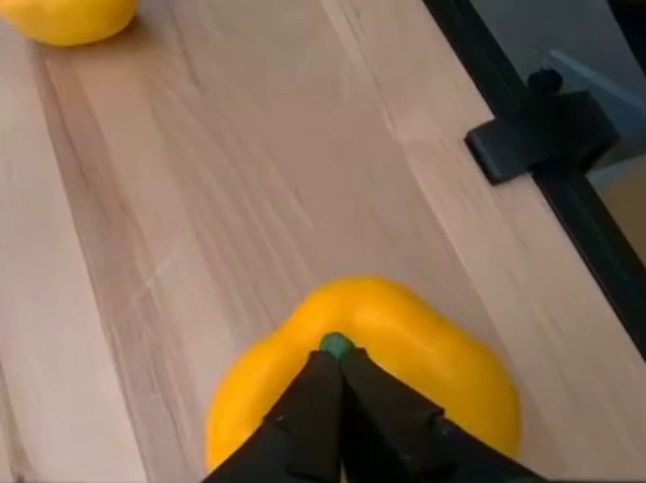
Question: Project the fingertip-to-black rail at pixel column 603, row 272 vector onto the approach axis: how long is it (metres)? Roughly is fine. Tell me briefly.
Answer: Approx. 0.10 m.

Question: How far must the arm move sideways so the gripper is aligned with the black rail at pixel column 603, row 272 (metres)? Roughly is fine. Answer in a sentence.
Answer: I'd say 0.11 m to the right.

